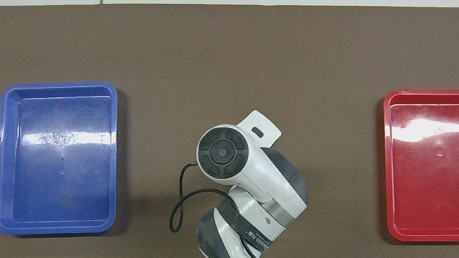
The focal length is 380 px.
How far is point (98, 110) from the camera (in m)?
0.87
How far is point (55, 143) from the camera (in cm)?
86.4
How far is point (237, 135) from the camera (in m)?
0.50
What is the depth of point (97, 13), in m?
0.90
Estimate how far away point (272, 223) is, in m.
0.53
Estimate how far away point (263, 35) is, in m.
0.89
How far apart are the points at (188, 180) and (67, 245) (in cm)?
30.1
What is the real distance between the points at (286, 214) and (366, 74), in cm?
49.6
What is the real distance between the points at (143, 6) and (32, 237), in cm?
58.0
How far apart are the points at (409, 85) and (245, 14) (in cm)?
41.5
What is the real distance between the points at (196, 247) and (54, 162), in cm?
37.0
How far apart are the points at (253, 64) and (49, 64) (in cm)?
47.3
